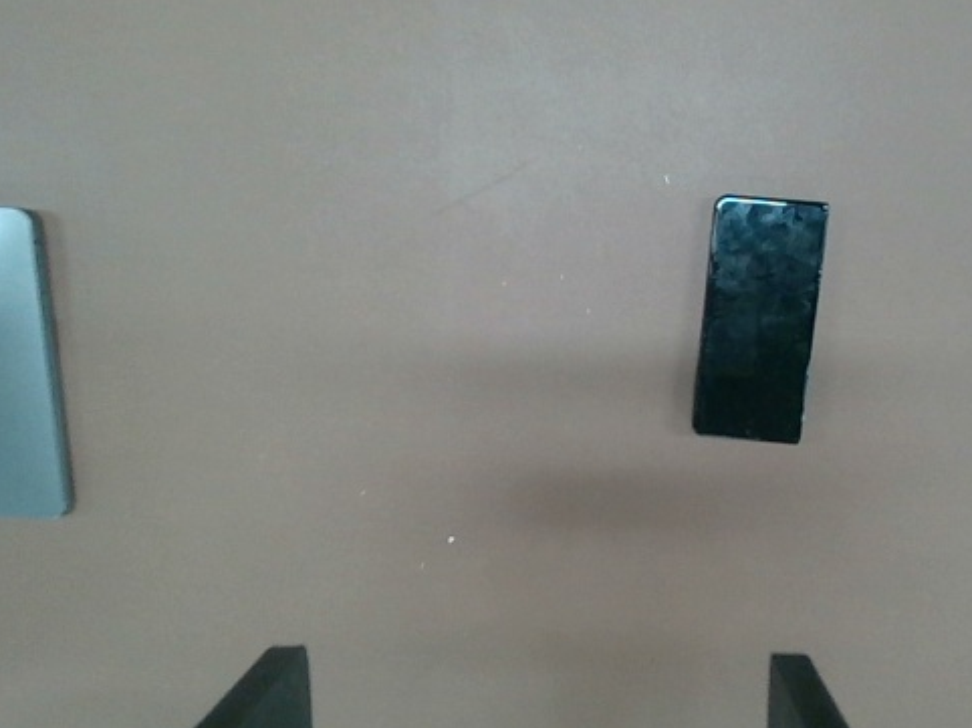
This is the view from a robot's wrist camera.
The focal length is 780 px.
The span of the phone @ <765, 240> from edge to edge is 0.070 m.
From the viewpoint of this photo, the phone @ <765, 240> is 0.494 m away.
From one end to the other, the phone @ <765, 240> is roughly 0.155 m.
